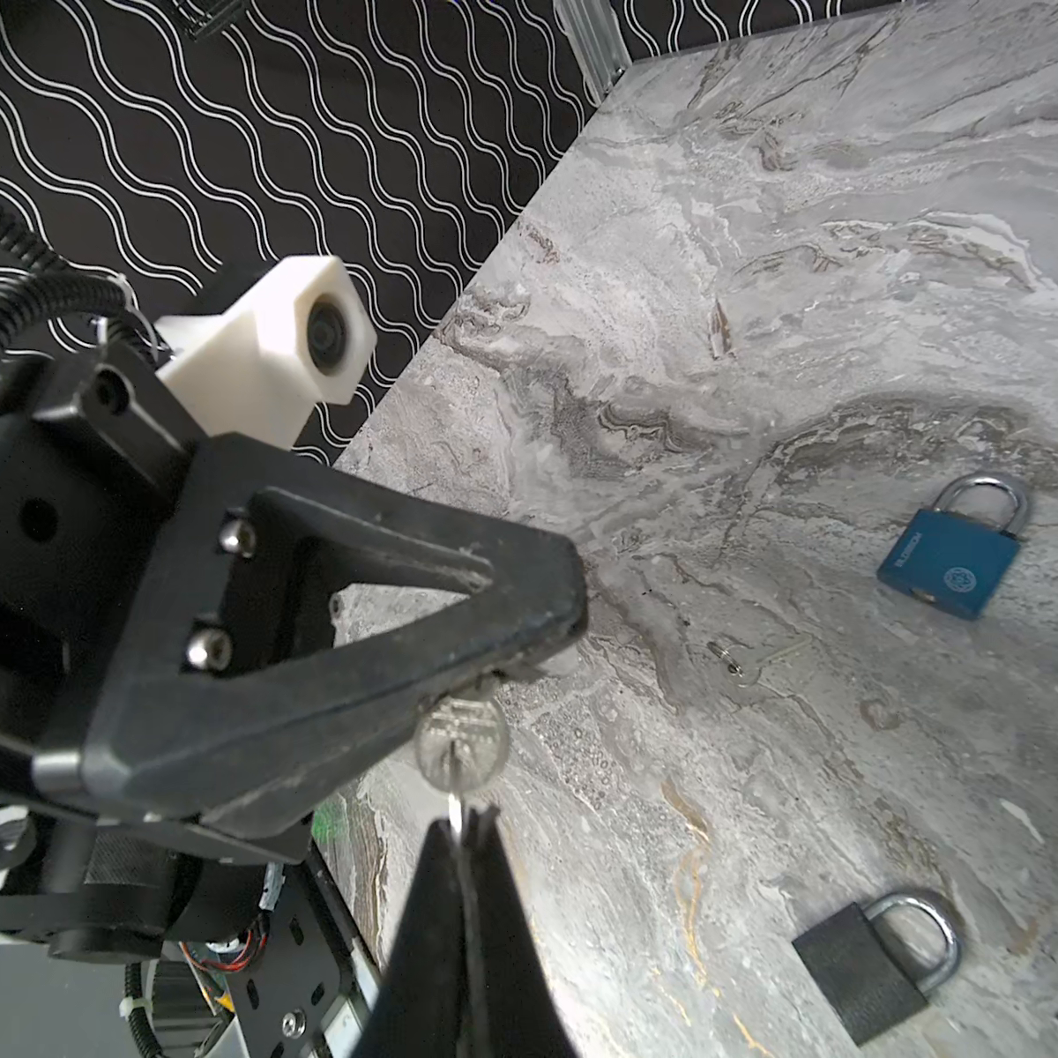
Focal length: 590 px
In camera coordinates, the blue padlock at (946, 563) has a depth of 249 millimeters.
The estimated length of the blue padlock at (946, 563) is 67 millimeters.
